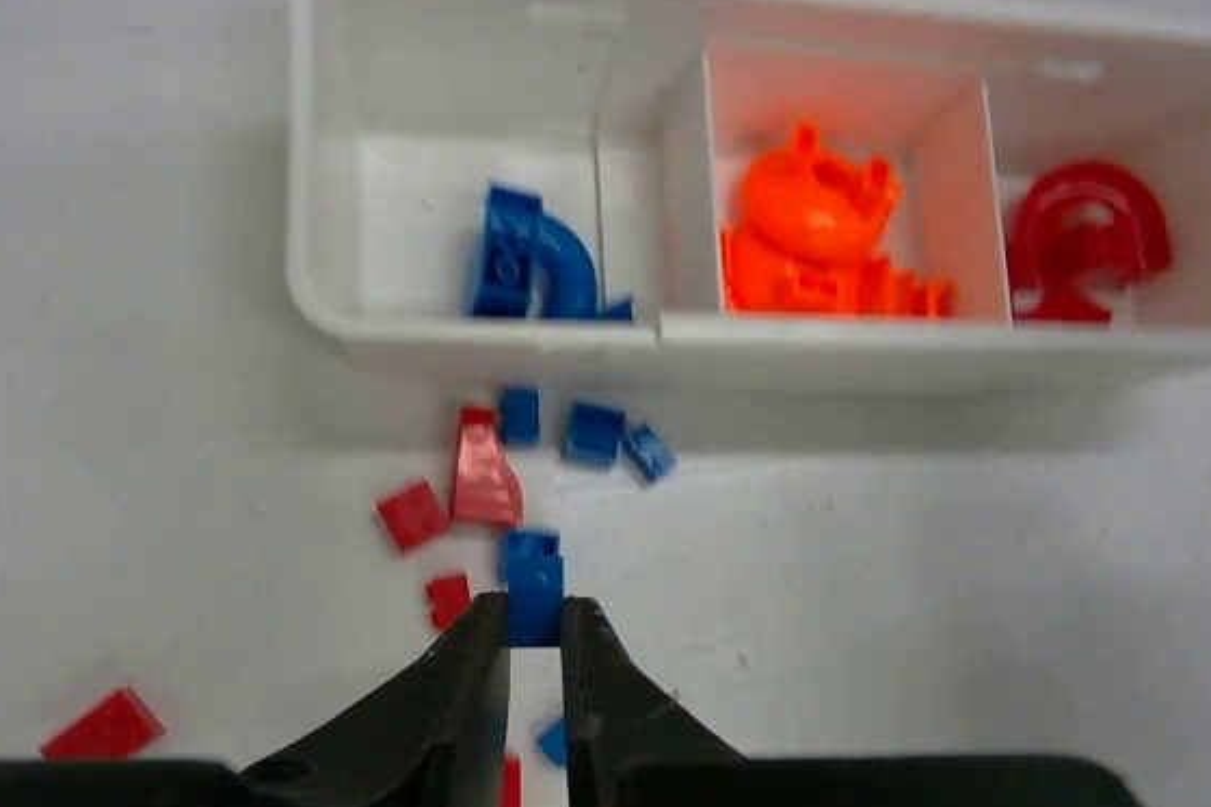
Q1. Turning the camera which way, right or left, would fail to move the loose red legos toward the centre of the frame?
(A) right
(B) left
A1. A

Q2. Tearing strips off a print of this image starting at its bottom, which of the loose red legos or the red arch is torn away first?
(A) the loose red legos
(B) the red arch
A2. A

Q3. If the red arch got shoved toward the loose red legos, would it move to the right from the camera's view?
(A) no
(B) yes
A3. A

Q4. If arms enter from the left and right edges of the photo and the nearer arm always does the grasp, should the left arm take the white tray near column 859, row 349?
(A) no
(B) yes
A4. A

